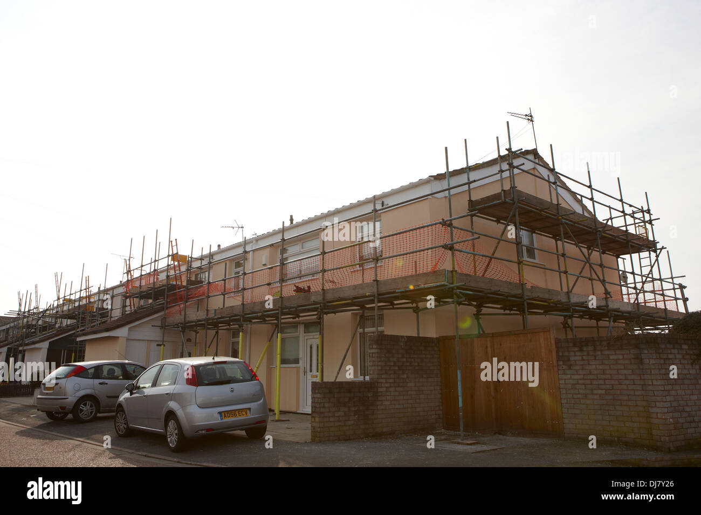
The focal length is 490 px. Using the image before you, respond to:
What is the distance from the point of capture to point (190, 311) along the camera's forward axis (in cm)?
1677

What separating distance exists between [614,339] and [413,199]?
4720 mm

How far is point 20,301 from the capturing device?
113ft

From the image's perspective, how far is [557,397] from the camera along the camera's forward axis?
844cm

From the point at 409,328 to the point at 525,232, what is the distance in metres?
4.73

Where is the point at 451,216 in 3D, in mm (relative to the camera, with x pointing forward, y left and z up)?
(10242, -2113, 867)

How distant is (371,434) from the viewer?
8969 millimetres

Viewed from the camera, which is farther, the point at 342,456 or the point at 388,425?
the point at 388,425

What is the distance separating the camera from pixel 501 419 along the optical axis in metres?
9.14

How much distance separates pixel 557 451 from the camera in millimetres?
7250

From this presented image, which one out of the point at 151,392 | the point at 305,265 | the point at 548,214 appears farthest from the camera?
the point at 305,265

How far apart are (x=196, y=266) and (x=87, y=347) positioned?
5.97m

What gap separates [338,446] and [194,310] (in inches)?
405

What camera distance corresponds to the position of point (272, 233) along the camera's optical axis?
645 inches

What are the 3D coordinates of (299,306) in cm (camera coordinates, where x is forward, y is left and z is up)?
(1180, 125, -118)

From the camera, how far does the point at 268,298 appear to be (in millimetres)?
12953

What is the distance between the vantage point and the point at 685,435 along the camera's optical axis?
24.3ft

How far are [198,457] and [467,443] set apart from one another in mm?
4350

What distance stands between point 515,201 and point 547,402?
13.8ft

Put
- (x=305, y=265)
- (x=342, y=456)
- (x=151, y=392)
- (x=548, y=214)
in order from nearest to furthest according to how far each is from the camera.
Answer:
1. (x=342, y=456)
2. (x=151, y=392)
3. (x=548, y=214)
4. (x=305, y=265)

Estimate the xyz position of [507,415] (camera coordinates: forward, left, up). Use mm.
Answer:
(9055, -2920, -2940)

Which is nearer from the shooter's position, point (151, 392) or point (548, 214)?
point (151, 392)
